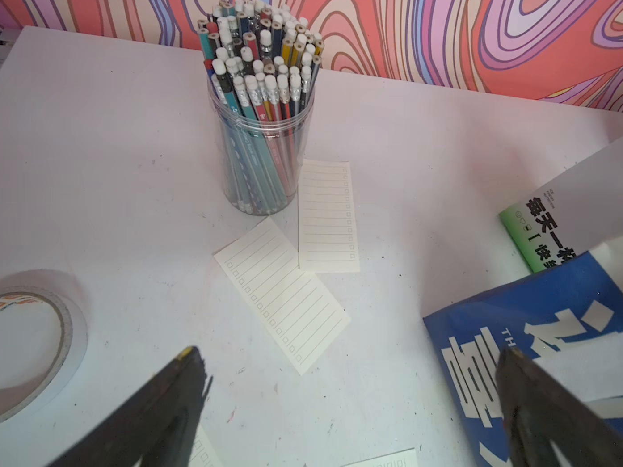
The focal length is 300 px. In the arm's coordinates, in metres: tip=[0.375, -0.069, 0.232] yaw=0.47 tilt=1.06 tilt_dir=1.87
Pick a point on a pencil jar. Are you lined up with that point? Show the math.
Pencil jar: pixel (262, 153)
Going straight down, the gripper lands at: (280, 387)
Error right in the picture ≈ -0.044 m
Error up in the picture ≈ 0.155 m
Picture right, in the arm's axes = (cos(yaw), sin(yaw)) = (cos(0.47), sin(0.47)) = (0.892, 0.453)
Picture up, in the arm's axes = (-sin(yaw), cos(yaw)) = (-0.453, 0.892)
Move = error right * picture right + error up * picture up = -0.044 * (0.892, 0.453) + 0.155 * (-0.453, 0.892) = (-0.109, 0.118) m
New position = tip + move = (0.375, -0.069) + (-0.109, 0.118) = (0.266, 0.049) m
Distance to move = sqrt((-0.109)^2 + 0.118^2) = 0.161 m
Lined up (within 0.02 m)? 0.161 >= 0.02, so no
